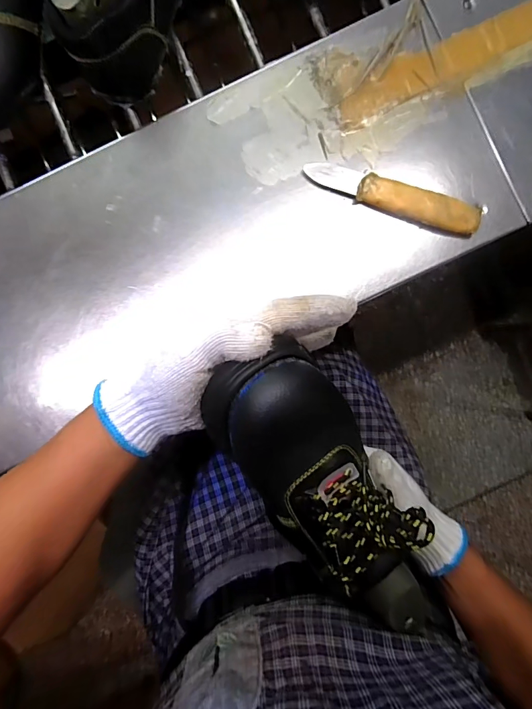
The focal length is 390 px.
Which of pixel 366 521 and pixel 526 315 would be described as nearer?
pixel 366 521

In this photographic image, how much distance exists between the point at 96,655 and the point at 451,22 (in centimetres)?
147.8

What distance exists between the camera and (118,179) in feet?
1.21

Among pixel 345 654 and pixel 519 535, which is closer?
pixel 345 654

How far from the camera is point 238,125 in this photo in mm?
365

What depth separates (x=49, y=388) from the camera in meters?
0.37

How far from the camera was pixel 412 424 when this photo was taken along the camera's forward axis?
1073 mm

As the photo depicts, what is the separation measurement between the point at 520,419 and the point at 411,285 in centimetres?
47.1

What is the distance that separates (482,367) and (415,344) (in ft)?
0.61

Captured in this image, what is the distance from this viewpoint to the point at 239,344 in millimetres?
249

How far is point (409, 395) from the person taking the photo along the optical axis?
1072 mm

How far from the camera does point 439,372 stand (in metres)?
1.07

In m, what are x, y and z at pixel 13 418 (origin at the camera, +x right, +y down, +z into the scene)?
(-0.241, 0.061, 0.371)

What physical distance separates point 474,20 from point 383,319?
0.75m

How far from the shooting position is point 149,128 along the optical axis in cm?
37.1

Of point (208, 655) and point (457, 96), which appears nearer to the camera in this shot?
point (208, 655)

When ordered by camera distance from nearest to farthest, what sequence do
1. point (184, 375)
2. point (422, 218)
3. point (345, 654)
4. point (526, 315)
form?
point (184, 375), point (345, 654), point (422, 218), point (526, 315)

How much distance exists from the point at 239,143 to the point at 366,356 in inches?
30.85

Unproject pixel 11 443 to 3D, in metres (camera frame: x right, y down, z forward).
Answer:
(-0.242, 0.084, 0.370)

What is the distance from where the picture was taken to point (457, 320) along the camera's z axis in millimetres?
1065

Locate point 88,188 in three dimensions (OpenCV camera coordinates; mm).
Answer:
(-167, -156, 368)

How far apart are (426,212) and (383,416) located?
27.2cm

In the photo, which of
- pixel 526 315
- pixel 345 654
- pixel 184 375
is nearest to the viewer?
pixel 184 375
